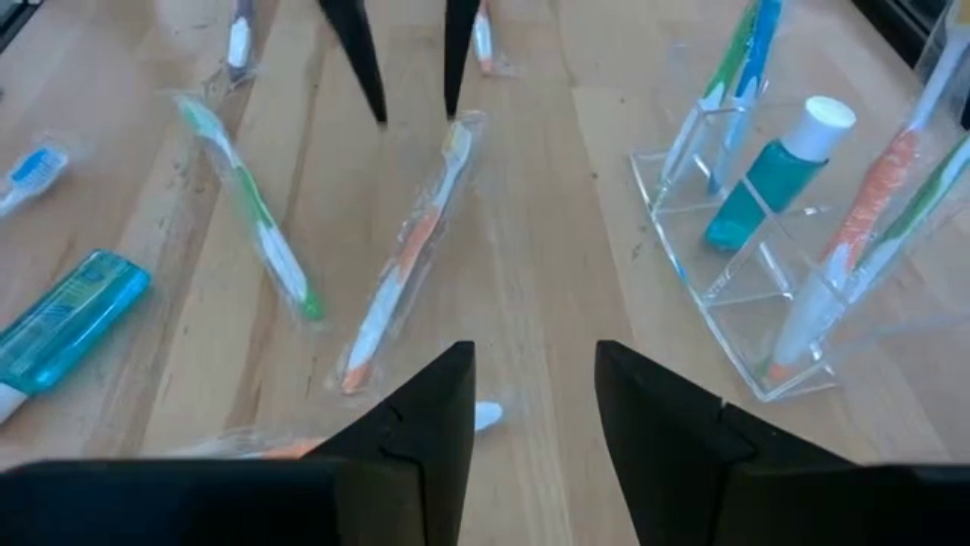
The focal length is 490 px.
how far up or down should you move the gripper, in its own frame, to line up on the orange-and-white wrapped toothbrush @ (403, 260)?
0.033 meters down

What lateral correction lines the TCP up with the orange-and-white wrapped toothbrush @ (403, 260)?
0.058 meters to the left

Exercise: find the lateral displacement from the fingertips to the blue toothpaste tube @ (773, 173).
0.130 meters to the right

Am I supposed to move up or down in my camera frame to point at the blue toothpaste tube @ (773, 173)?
Up

